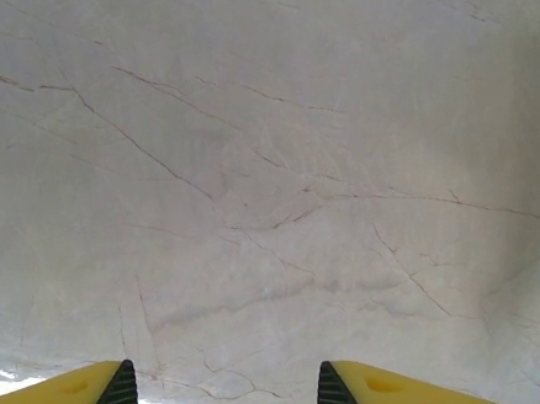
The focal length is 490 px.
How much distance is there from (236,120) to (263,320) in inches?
3.02

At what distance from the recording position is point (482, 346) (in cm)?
23.7

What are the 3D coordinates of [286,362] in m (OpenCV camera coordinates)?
(0.006, 0.064, 0.192)

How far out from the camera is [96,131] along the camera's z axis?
155 millimetres

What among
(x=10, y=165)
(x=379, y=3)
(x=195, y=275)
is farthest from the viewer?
(x=379, y=3)

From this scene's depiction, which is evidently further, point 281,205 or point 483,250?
point 483,250

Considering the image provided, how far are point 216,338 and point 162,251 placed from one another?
0.039 m

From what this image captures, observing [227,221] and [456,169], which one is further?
[456,169]

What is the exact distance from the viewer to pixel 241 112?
0.176 m

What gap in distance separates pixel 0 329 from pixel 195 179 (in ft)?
0.265

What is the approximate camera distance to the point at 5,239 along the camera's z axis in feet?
0.477

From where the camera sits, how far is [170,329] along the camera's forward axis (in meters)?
0.171

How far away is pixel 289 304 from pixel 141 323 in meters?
0.058

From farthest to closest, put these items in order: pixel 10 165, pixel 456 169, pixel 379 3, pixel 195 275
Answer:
pixel 456 169 > pixel 379 3 > pixel 195 275 > pixel 10 165

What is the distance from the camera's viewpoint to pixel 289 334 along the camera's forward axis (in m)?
0.192

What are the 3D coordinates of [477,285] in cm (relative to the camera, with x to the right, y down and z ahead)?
(9.5, 3.8, 23.2)

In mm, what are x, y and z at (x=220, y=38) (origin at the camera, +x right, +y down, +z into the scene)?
(-18, -58, 170)

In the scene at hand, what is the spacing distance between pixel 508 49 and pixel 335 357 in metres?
0.157

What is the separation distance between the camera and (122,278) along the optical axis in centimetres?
16.2

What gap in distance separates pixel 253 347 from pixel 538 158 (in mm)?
164

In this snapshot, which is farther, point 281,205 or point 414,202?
point 414,202

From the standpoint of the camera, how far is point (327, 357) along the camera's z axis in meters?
0.200

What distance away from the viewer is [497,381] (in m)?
0.242
